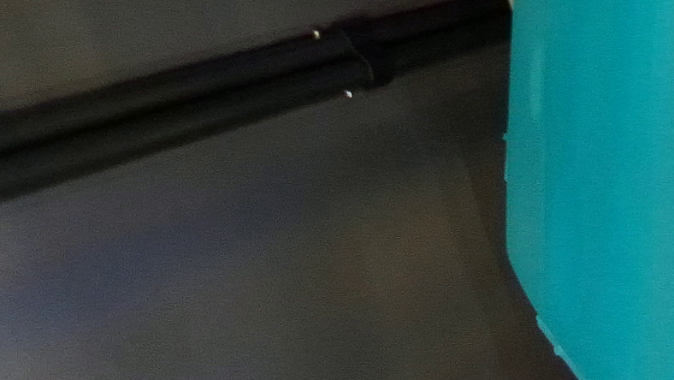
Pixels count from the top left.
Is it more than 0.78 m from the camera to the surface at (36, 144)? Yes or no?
no
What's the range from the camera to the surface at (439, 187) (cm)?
62.2 cm
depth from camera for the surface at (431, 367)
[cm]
60.0 cm
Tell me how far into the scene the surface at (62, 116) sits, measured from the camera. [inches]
19.8 in
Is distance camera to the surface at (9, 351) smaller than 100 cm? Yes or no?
yes
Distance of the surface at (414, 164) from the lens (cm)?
61.4 cm
